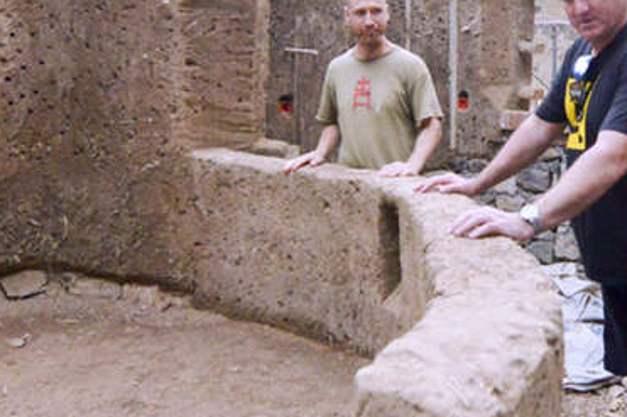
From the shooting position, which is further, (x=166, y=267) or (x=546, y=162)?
(x=546, y=162)

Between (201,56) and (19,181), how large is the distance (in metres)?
0.99

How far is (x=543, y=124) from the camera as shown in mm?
2865

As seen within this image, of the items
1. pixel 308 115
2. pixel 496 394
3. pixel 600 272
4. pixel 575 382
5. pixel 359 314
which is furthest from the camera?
pixel 308 115

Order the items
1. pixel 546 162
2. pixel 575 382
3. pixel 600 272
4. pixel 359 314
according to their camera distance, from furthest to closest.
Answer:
pixel 546 162
pixel 575 382
pixel 359 314
pixel 600 272

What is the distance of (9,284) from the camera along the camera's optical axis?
13.2 feet

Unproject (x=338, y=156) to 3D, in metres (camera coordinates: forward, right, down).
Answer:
(4.21, 0.12, -0.25)

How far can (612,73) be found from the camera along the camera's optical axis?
250cm

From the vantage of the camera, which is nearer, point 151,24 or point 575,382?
point 151,24

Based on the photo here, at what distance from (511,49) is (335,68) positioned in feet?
10.2

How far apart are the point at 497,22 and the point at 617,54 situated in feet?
14.2

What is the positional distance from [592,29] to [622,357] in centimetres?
104

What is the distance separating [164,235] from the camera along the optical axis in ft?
12.9

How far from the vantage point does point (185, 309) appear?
392cm

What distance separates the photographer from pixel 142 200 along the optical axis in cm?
395

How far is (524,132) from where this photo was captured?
2878mm

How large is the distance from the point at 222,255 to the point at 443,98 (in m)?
3.55

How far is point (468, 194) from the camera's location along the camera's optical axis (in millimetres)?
2854

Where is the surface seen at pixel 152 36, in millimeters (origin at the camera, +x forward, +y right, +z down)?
(3787, -685, -737)

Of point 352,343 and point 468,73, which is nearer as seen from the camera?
point 352,343

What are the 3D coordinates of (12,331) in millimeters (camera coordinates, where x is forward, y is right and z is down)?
(3715, -1253, 514)

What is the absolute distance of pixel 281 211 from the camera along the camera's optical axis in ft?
11.3

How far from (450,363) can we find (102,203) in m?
2.87
